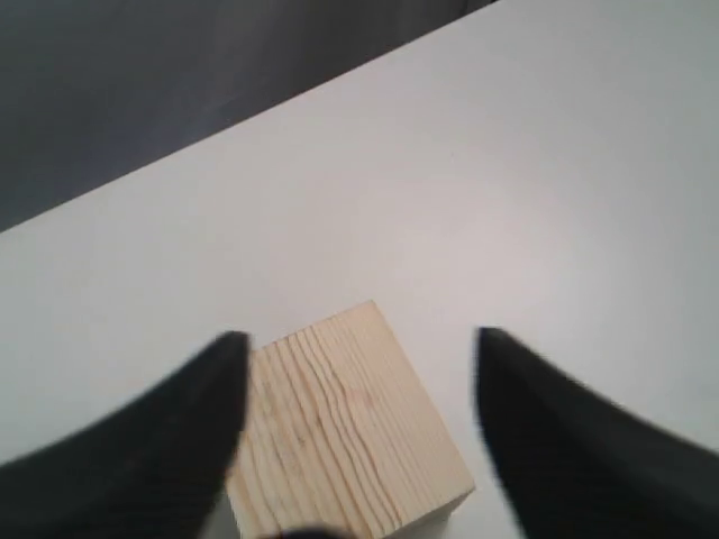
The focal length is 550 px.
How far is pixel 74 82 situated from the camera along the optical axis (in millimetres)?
784

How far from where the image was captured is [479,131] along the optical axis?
0.38m

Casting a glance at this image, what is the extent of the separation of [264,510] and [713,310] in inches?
10.18

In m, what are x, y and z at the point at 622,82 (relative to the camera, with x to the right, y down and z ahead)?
(0.190, -0.116, 0.401)

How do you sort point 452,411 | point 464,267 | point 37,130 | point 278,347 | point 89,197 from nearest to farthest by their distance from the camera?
point 278,347, point 452,411, point 464,267, point 89,197, point 37,130

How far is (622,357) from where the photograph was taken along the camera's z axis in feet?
0.96

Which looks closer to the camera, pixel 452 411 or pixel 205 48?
pixel 452 411

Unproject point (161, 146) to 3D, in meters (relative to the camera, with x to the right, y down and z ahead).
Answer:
(-0.330, -0.165, 0.933)

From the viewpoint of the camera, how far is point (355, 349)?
0.712 ft

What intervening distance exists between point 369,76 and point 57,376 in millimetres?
288

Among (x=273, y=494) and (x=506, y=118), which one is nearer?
(x=273, y=494)

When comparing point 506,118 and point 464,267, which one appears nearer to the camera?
point 464,267

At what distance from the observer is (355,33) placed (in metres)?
1.01

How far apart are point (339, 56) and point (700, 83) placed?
0.73 m

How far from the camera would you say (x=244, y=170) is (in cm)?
37.6

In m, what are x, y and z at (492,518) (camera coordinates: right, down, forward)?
(0.062, 0.125, 0.255)

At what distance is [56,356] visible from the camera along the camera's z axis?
1.010 feet

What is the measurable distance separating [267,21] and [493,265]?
0.72 metres

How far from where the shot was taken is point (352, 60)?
1.05 m

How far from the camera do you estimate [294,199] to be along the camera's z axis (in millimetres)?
360

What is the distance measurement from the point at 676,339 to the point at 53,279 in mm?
355

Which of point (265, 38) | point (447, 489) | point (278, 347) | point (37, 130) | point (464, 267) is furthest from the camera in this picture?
point (265, 38)

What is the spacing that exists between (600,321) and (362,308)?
153 mm
